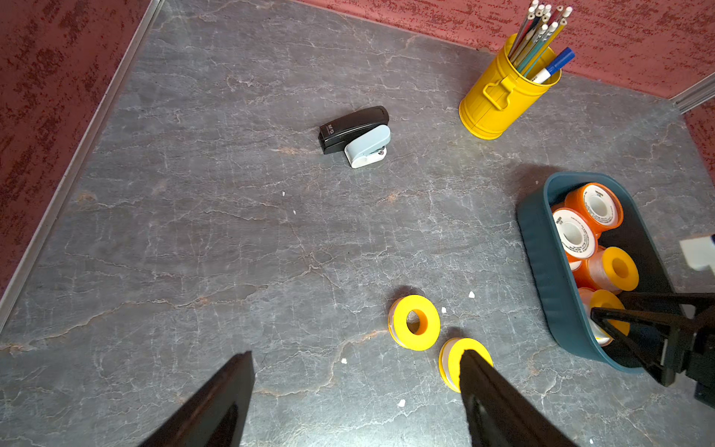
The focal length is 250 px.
Is the yellow roll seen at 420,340 to the right of the gripper?
Answer: yes
Would the fingertips stop short of the teal storage box seen at 567,320 with the gripper advancing 10 inches?
Answer: no
Which side should the teal storage box seen at 567,320 be moved toward, right or left in this photo, to come in line with the gripper?
Answer: left
